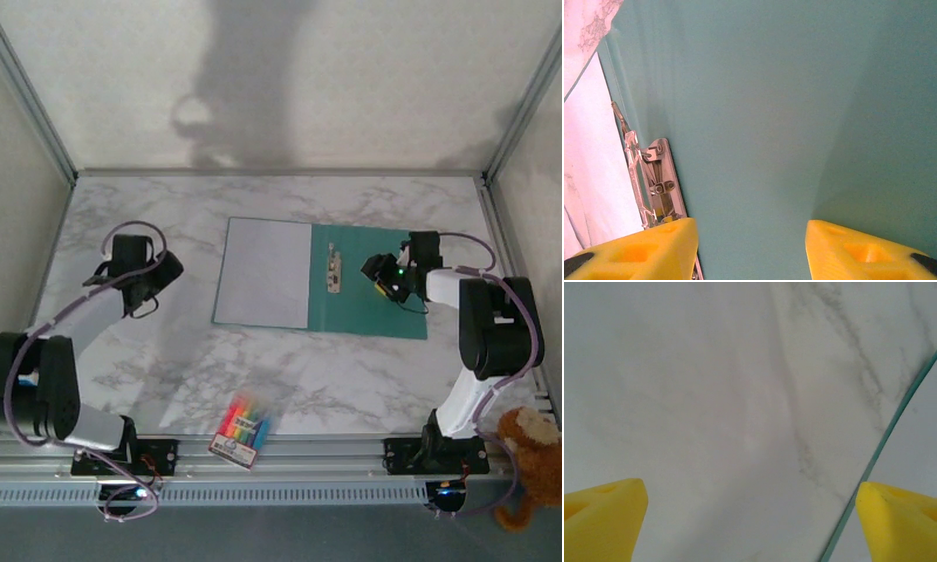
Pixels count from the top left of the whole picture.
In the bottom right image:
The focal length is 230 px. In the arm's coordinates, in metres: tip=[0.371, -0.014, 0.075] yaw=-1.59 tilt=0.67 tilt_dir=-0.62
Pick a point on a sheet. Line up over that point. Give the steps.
Sheet: pixel (919, 428)
Where the gripper would land: (712, 466)
Offset right in the image ≈ 0.218 m
Offset up in the image ≈ 0.027 m
Image right, in the arm's axes = (cos(yaw), sin(yaw)) = (cos(-1.59), sin(-1.59)) = (-0.019, -1.000)
Image up, in the arm's axes = (-sin(yaw), cos(yaw)) = (1.000, -0.019)
Move = offset right · image right + offset up · image up = 0.218 · (-0.019, -1.000) + 0.027 · (1.000, -0.019) = (0.023, -0.219) m
Target = tip + move = (0.371, -0.014) + (0.023, -0.219) = (0.394, -0.233) m
Length of the move = √(0.023² + (-0.219)²) = 0.220 m
Lined up before the move (within 0.02 m)? 0.220 ≥ 0.02, so no
